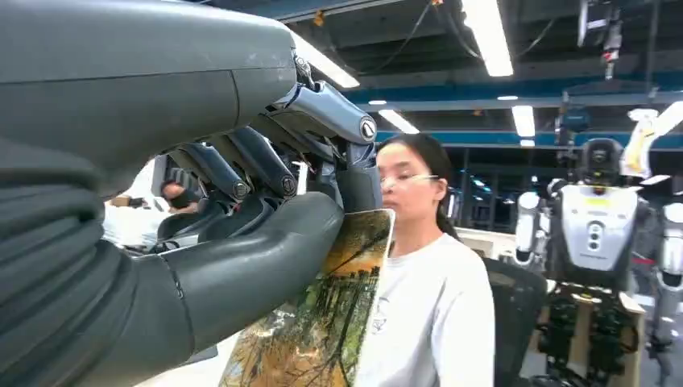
<question>Quick one: depth of point (497, 272)? Tell me briefly.</question>
<answer>The camera sees point (497, 272) at a depth of 80.2cm.</answer>
<question>distance camera point (648, 132)
Tell me briefly.</question>
<answer>Point (648, 132) sits 157.3cm from the camera.</answer>
<question>How far is point (497, 272) to point (648, 132)? Tell me briefly.</question>
<answer>Measured point to point, point (497, 272) and point (648, 132) are 137.8cm apart.</answer>
